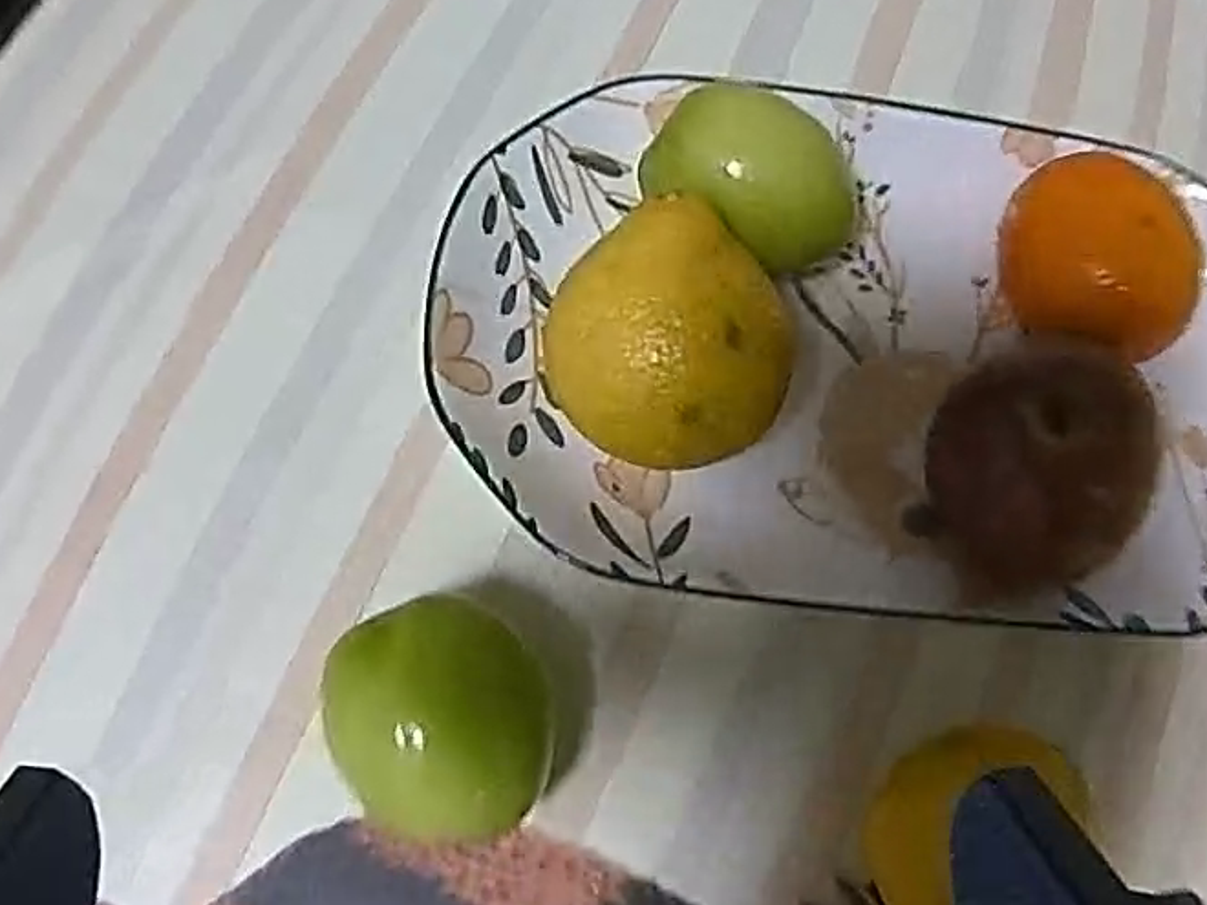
If a hook dragged the flowered plate at [800, 514] horizontally until it reached the nearer side edge of the picture, would it move right or left?
right
Which direction should a lid resting on the green apple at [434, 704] be shifted in the image to cover the yellow fruit at [668, 342] instead, left or right?
right
Laying a cloth over one half of the frame, left or right, which half leaves the part of the flowered plate at [800, 514] covered?
right
Suppose the green apple and the yellow fruit at [668, 342] swapped spots. In the image, which side of the yellow fruit at [668, 342] would the green apple then be on: right or left?
right
Working up from the photo's lower edge, would the yellow fruit at [668, 342] be met later than the green apple?
yes
